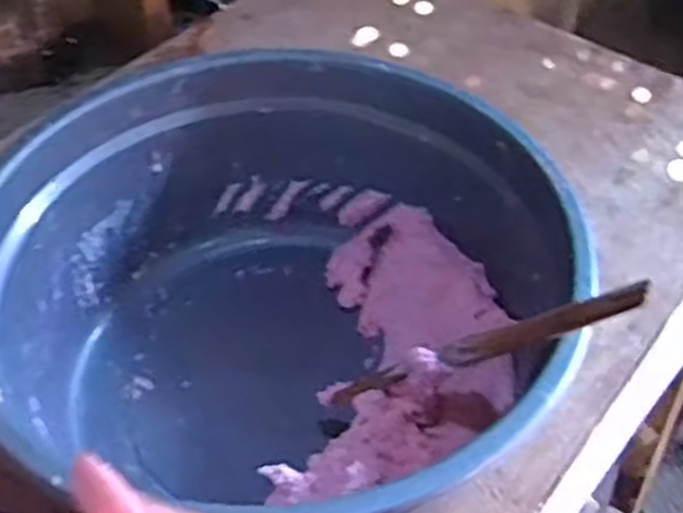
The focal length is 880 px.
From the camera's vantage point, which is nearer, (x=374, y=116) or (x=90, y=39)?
(x=374, y=116)

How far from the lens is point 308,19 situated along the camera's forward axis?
1.051 m

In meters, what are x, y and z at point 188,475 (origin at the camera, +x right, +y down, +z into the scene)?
(-0.114, 0.163, 0.656)

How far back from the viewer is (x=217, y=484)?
0.649m

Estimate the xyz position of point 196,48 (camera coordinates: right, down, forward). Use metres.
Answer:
(-0.169, -0.243, 1.038)

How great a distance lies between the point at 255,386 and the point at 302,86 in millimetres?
249

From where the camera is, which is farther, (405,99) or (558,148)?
(558,148)

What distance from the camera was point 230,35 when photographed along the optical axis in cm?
104.5

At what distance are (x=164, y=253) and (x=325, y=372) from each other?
18.6cm

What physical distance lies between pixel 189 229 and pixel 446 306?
25.1 cm

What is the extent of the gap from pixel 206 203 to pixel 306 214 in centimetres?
9.1

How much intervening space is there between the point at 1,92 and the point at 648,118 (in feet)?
2.580

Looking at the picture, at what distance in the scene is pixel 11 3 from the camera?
3.473 ft

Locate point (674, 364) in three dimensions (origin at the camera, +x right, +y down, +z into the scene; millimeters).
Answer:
(449, 145, 1163)

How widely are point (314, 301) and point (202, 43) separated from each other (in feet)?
1.396

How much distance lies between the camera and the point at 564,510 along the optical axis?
1.171 meters

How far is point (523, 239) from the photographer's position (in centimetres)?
65.2

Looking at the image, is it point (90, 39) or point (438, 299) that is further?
point (90, 39)

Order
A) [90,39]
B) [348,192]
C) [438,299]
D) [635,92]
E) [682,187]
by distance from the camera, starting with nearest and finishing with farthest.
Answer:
[438,299] < [348,192] < [682,187] < [635,92] < [90,39]

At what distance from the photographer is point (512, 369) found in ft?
2.084

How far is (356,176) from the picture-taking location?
77.4cm

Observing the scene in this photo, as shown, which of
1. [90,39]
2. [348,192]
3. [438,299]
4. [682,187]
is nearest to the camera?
[438,299]

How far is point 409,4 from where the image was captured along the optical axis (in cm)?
108.8
